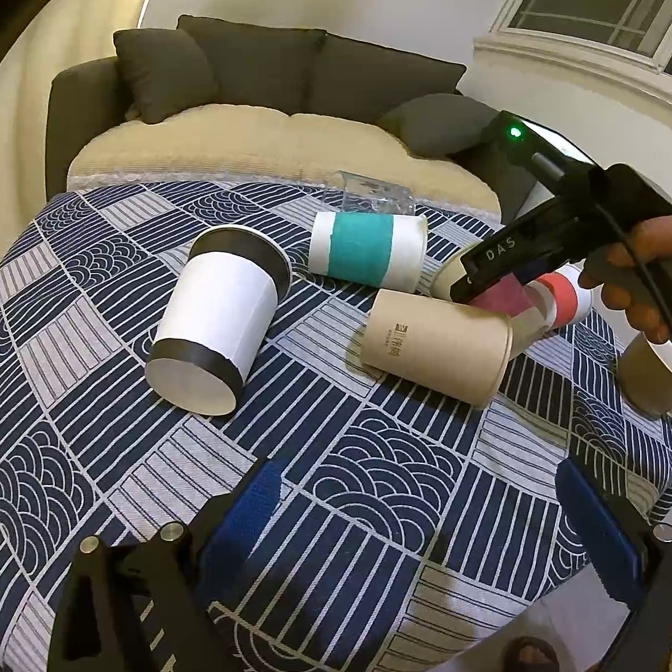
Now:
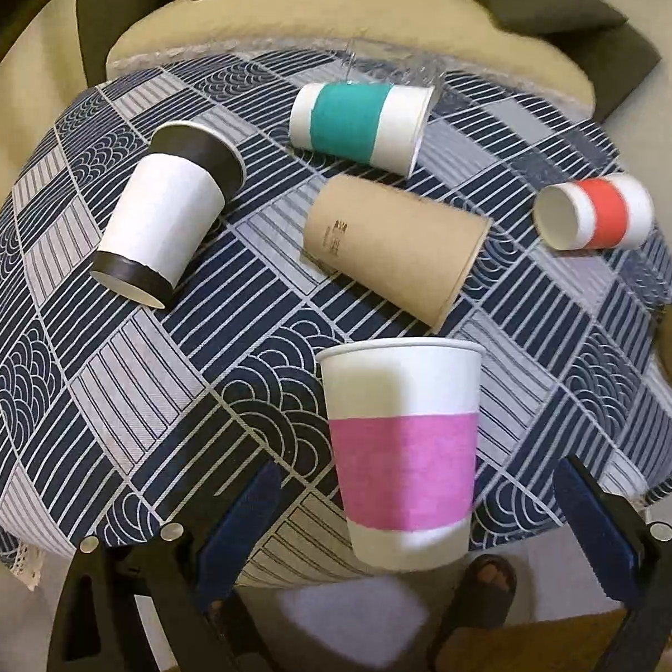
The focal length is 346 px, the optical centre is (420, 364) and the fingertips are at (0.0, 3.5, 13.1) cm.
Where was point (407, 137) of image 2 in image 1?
[412, 259]
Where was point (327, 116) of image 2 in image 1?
[344, 241]
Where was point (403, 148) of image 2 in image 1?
[408, 270]
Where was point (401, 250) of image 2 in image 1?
[451, 345]
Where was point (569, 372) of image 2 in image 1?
[573, 422]
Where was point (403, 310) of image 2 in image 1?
[451, 397]
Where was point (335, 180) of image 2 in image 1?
[381, 294]
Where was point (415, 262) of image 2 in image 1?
[465, 353]
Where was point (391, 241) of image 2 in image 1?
[441, 339]
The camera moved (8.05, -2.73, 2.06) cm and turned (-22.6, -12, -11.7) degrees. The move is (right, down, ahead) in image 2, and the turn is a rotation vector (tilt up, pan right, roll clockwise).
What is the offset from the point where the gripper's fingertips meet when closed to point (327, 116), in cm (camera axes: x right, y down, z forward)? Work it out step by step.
In image 1: (344, 241)
Lens distortion: too large to triangulate
Depth ≈ 17.6 cm
Right of the camera ≈ -6.0 cm
Down from the camera ≈ -16.2 cm
Offset = (right, down, depth) - fingertips = (-6.0, -16.2, 17.6) - (0.0, 3.5, 13.1) = (-6.0, -19.7, 4.5) cm
If I closed now, would that point be between the fingertips? no
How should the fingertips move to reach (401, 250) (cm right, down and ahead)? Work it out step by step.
In image 1: (451, 345)
Lens distortion: small
With the camera's turn undone = (451, 345) rotated by (22.6, 12, 11.7) degrees = (554, 210)
Shift in x = 554 - 401 = 153 px
Pixels from centre = 554 - 420 = 134 px
Depth = (focal length × move right - pixels from centre × move ahead) / shift = (346 × 8.05 - 134 × 2.06) / 153 = (2785.3 - 276.04) / 153 = 2509.26 / 153 = 16.4 cm
Right of the camera ≈ -0.9 cm
Down from the camera ≈ -5.6 cm
Offset = (right, down, depth) - fingertips = (-0.9, -5.6, 16.4) - (0.0, 3.5, 13.1) = (-0.9, -9.1, 3.3) cm
If I closed now, would that point be between the fingertips? no
